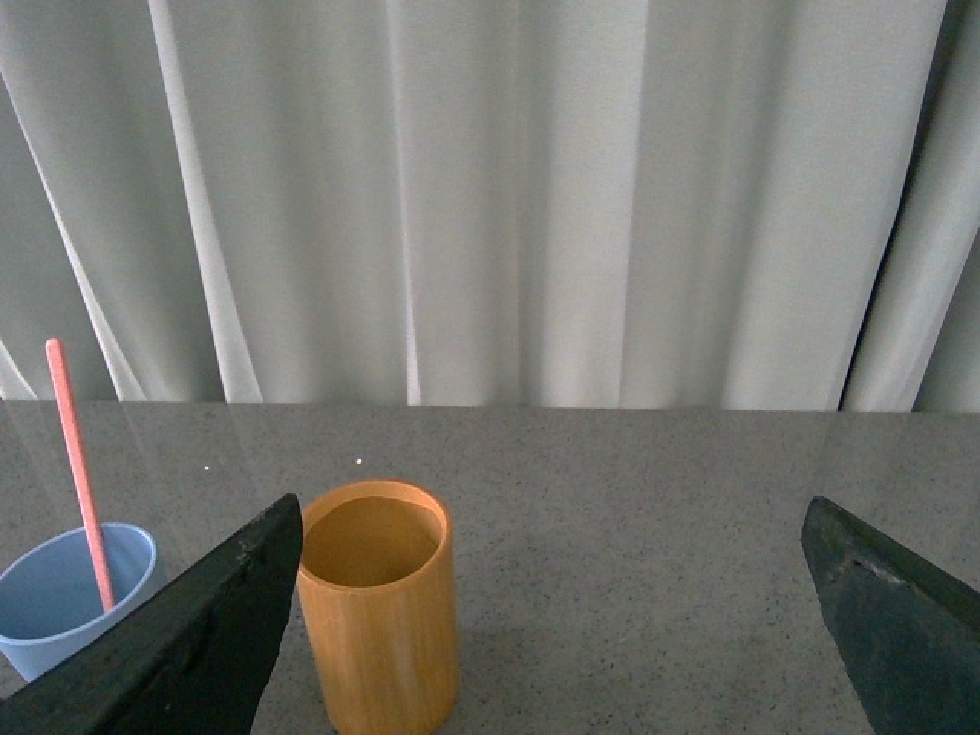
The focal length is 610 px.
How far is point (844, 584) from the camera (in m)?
0.089
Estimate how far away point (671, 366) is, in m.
0.626
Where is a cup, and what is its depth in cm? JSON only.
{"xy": [375, 562], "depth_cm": 35.8}
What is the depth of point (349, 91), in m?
0.530
